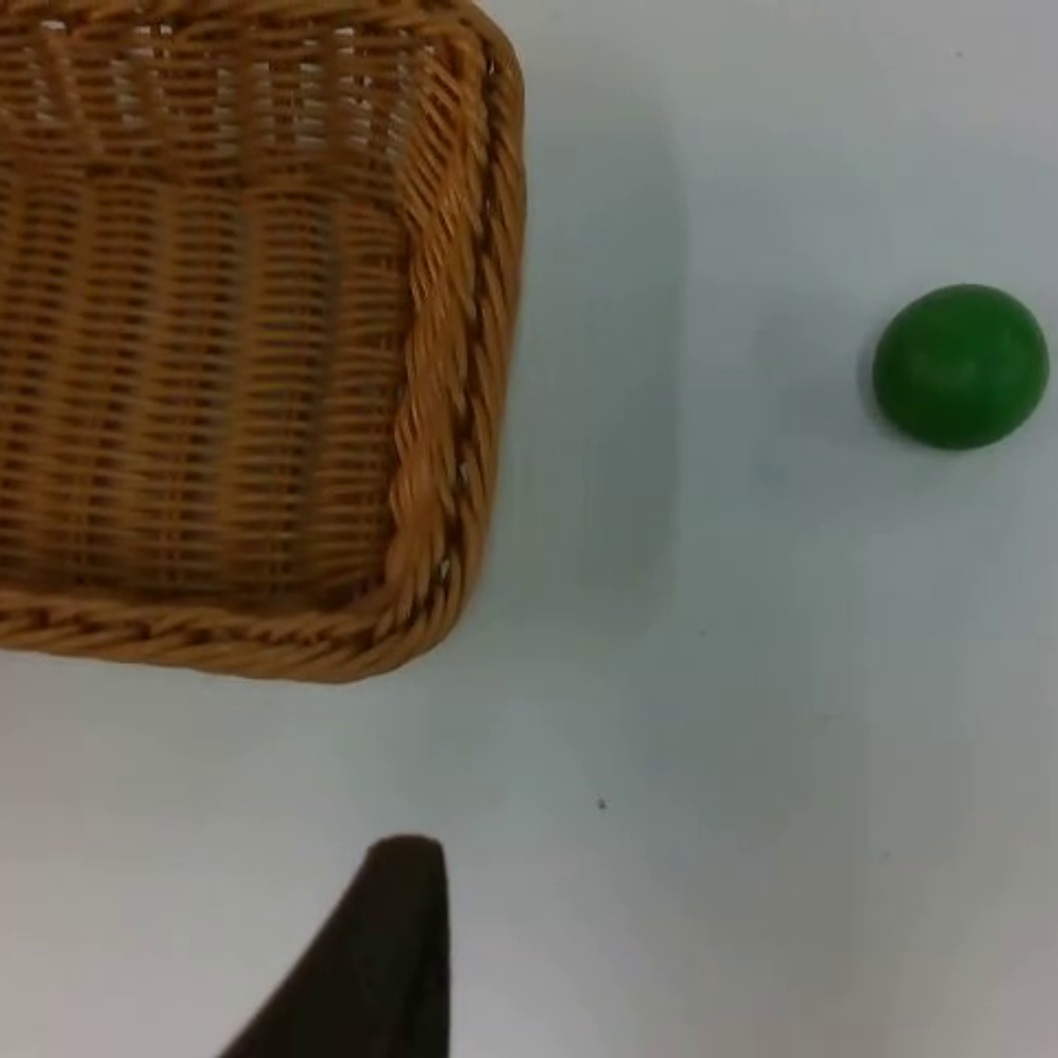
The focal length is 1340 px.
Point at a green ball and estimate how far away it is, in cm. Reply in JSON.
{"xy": [964, 366], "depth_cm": 34.3}
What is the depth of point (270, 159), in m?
0.391
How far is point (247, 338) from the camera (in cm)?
37.9
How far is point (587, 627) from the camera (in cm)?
36.5
